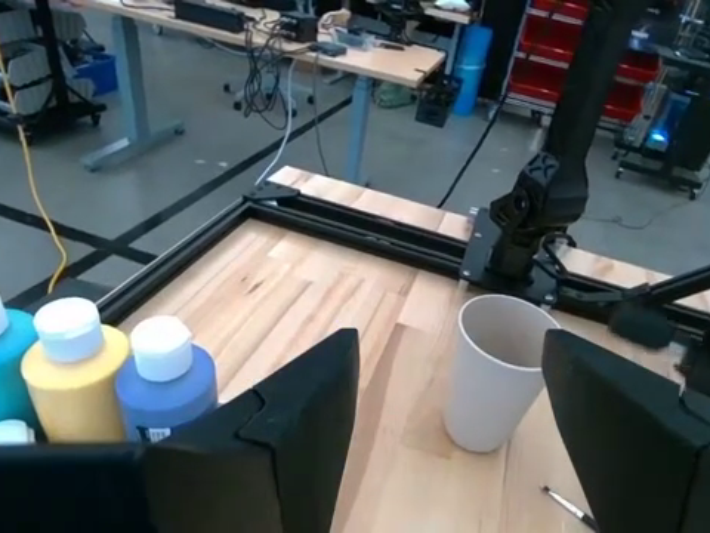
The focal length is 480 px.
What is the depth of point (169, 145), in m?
2.650
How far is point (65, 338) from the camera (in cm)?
23.4
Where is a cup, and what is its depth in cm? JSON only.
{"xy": [497, 378], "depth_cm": 34.5}
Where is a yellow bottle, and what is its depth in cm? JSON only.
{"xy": [73, 361], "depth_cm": 24.3}
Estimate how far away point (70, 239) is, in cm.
183.9
